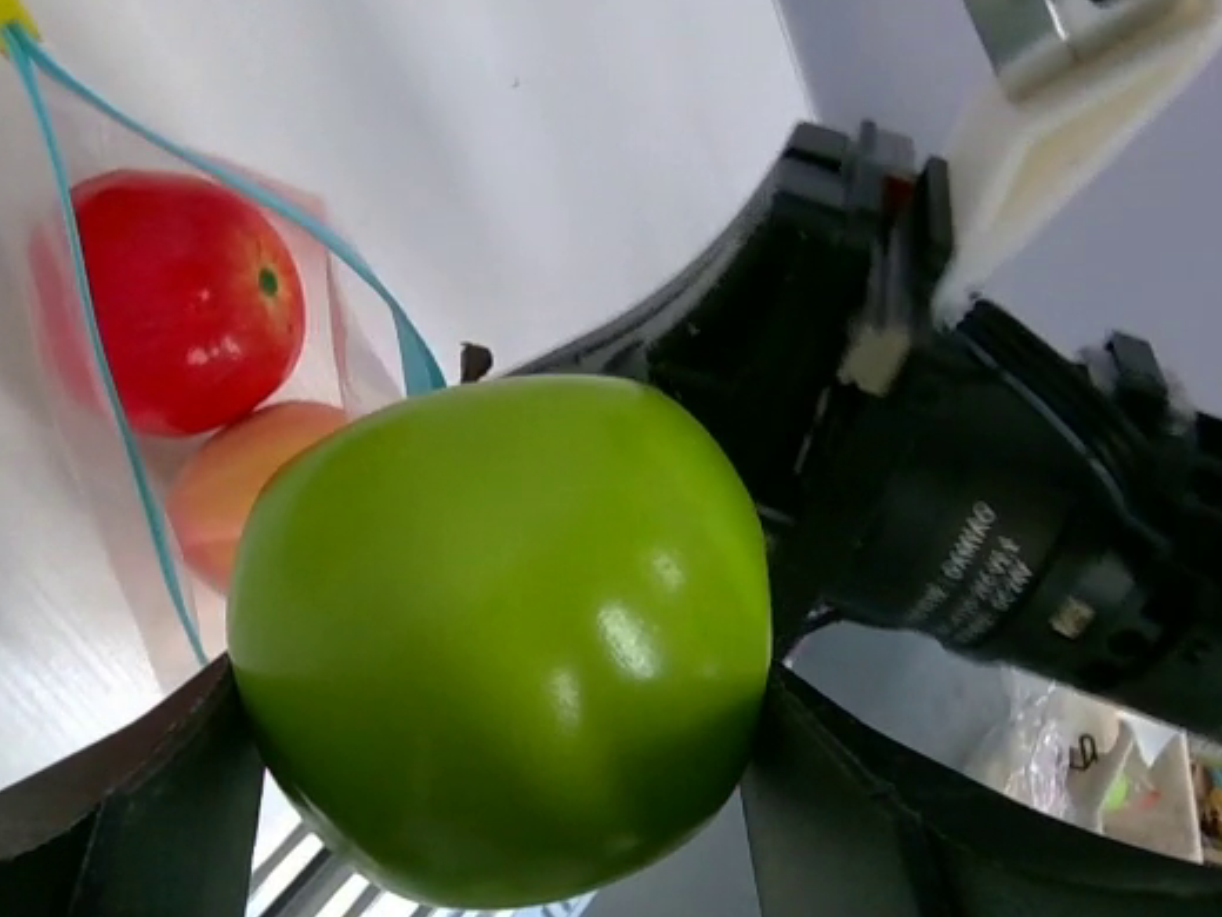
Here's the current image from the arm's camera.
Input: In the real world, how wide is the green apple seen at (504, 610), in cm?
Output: 7.0 centimetres
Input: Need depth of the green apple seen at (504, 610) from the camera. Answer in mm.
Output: 105 millimetres
